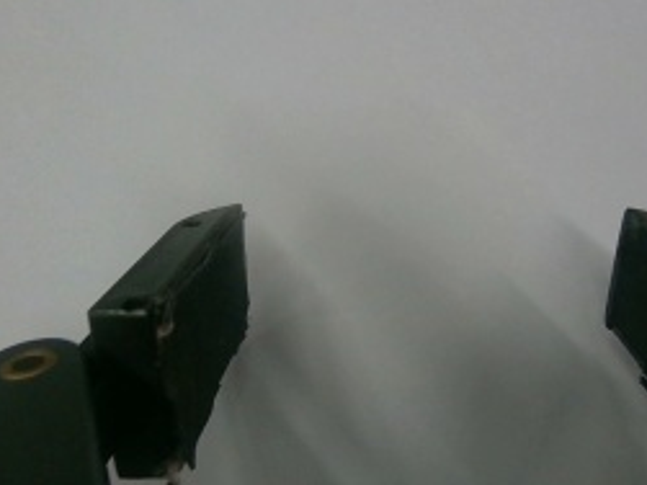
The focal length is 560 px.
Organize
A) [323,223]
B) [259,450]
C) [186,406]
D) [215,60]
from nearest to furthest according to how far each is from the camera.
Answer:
[186,406] → [259,450] → [323,223] → [215,60]

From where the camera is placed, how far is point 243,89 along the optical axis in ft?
0.49

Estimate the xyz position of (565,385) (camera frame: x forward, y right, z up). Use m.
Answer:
(0.113, 0.050, -0.030)

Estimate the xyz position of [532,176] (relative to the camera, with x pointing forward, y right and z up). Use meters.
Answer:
(0.138, 0.053, 0.017)

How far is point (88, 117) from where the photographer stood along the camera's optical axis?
14.5 centimetres

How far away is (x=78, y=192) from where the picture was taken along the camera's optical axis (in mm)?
134

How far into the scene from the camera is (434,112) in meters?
0.15

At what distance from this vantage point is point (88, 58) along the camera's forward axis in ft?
0.51

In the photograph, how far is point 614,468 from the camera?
0.11 metres

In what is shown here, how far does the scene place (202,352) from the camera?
0.08m

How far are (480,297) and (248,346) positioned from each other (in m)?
0.05

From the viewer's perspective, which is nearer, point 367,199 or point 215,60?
point 367,199

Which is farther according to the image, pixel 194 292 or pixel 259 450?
pixel 259 450

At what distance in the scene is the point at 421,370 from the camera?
0.377 feet

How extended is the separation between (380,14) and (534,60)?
4.8 centimetres

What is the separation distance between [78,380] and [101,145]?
3.55 inches

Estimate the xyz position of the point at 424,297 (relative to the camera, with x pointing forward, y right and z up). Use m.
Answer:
(0.122, 0.022, -0.012)

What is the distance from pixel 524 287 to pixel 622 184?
0.04 m

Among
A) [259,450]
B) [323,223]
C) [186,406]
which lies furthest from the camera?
[323,223]

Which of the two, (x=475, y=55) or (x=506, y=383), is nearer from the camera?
(x=506, y=383)

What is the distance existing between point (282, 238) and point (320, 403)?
0.04 meters

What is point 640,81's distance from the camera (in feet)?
0.51

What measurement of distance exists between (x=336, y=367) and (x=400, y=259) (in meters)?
0.03
